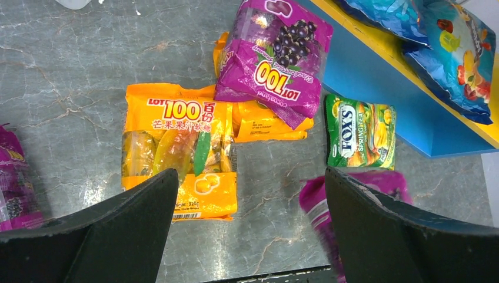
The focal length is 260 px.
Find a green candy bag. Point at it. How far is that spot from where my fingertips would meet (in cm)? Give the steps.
Where the fingertips would meet: pixel (250, 174), depth ≈ 14.9 cm
Green candy bag: pixel (361, 121), depth ≈ 47.8 cm
Forward = object depth - fingertip depth = 47.8 - 14.9 = 32.9 cm
Right of the fingertips ≈ 20.5 cm
Down from the fingertips ≈ -5.8 cm
Total distance = √(forward² + right² + down²) = √(32.9² + 20.5² + (-5.8)²) = 39.2 cm
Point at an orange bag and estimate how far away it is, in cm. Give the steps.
Pixel: (177, 131)
Opposite edges: (178, 85), (179, 219)
Apparent span = √((179 - 178)² + (219 - 85)²) = 134 px
True span ≈ 16.0 cm
Distance from the camera = focal length · true span / apparent span = 260 · 16.0 / 134 = 31.0 cm
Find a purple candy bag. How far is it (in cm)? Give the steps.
Pixel: (276, 49)
Opposite edges: (228, 41), (321, 75)
Apparent span = √((321 - 228)² + (75 - 41)²) = 99 px
True span ≈ 12.8 cm
Distance from the camera = focal length · true span / apparent span = 260 · 12.8 / 99 = 33.6 cm
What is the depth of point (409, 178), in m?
0.548
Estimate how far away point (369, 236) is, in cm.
9.2
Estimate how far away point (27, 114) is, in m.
0.295
